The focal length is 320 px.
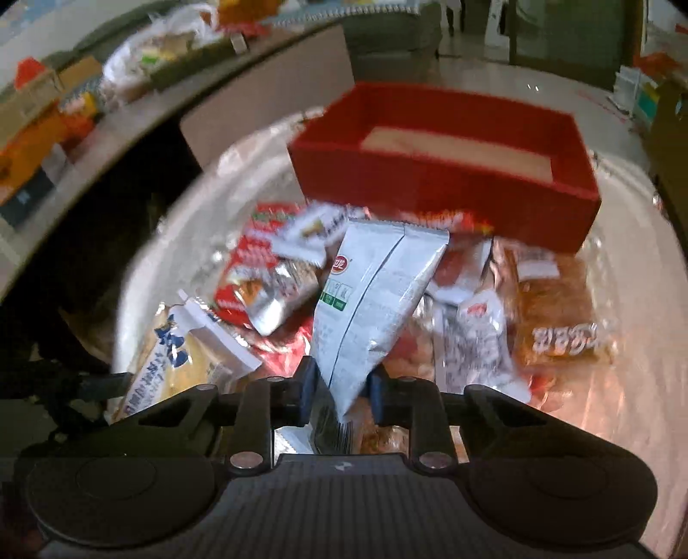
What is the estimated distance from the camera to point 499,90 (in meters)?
1.05

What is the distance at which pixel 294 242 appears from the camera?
260mm

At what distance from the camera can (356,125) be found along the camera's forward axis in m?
0.38

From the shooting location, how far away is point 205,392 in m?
0.09

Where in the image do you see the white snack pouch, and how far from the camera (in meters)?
(373, 301), 0.125 meters

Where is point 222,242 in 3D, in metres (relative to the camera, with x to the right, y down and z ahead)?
(-0.130, -0.052, 0.324)

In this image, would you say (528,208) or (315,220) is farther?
(315,220)

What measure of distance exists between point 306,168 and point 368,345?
0.752 ft

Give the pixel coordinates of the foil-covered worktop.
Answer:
(180,241)

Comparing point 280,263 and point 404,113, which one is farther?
point 404,113

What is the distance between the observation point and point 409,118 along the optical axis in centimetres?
37.8

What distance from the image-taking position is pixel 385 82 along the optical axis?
82.8 cm

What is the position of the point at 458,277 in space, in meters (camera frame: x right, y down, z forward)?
(0.089, -0.010, 0.238)

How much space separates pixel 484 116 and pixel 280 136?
0.29 metres

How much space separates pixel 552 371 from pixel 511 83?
4.854 ft

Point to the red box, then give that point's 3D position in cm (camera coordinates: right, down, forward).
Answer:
(446, 202), at (8.9, -7.6, 26.0)

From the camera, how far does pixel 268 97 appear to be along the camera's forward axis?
0.48 metres

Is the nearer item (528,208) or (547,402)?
(547,402)

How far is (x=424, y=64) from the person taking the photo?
2.886 ft

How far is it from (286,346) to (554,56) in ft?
6.50
